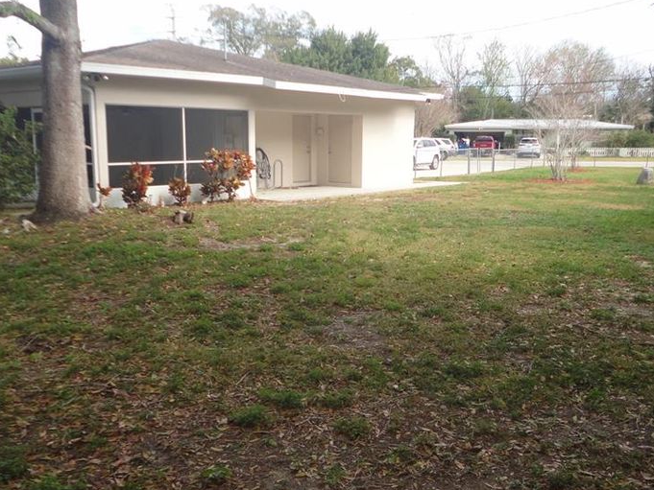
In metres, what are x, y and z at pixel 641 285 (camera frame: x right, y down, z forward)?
(3.66, 0.47, 7.56)

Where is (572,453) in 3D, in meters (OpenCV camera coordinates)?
(1.43, 1.21, 3.76)

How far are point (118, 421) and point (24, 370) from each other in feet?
4.22

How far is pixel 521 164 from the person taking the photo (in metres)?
36.6

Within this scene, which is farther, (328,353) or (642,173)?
(642,173)

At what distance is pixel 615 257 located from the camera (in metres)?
9.10

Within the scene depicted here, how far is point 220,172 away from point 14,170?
430 cm

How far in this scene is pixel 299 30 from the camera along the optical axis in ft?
163

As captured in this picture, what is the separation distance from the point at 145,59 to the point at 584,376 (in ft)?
40.1

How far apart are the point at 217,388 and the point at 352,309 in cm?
219

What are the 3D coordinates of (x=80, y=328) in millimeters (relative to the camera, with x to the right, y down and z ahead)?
(-2211, 749, 5888)

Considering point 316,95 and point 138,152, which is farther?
point 316,95

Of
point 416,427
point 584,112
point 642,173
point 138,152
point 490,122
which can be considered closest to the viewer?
point 416,427

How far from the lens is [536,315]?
20.7ft

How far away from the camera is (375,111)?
2015 centimetres

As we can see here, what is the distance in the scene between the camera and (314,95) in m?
17.8

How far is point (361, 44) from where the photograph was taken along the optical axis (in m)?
43.0

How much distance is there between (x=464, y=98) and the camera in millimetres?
61088

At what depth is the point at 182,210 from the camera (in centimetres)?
1208

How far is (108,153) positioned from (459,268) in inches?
330

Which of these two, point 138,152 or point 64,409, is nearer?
point 64,409

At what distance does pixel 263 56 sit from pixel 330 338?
45340 mm

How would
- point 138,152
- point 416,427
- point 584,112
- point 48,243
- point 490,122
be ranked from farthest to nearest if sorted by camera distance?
point 490,122 → point 584,112 → point 138,152 → point 48,243 → point 416,427
